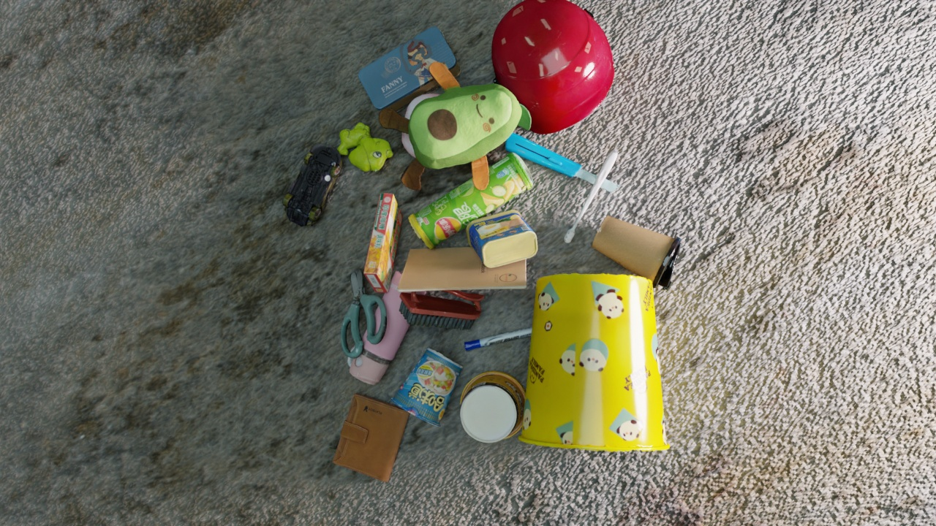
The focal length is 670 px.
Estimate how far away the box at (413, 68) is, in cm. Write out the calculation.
Opposite edges: (366, 92), (448, 44)
Physical span: about 17.1 cm
Apparent span = sqrt((448 - 366)^2 + (92 - 44)^2) = 95 px
Distance from the camera = focal length * physical span / apparent span = 670 * 17.1 / 95 = 120.6 cm
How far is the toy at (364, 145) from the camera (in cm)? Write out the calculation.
Opposite edges: (341, 130), (383, 166)
Physical span: about 10.0 cm
Apparent span = sqrt((383 - 341)^2 + (166 - 130)^2) = 55 px
Distance from the camera = focal length * physical span / apparent span = 670 * 10.0 / 55 = 121.8 cm
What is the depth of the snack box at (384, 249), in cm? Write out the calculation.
Opposite edges: (394, 195), (374, 290)
Physical span: about 16.8 cm
Apparent span = sqrt((394 - 374)^2 + (290 - 195)^2) = 97 px
Distance from the camera = focal length * physical span / apparent span = 670 * 16.8 / 97 = 116.0 cm
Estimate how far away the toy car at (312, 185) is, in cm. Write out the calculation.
Opposite edges: (333, 147), (295, 223)
Physical span: about 15.7 cm
Apparent span = sqrt((333 - 295)^2 + (223 - 147)^2) = 85 px
Distance from the camera = focal length * physical span / apparent span = 670 * 15.7 / 85 = 123.8 cm
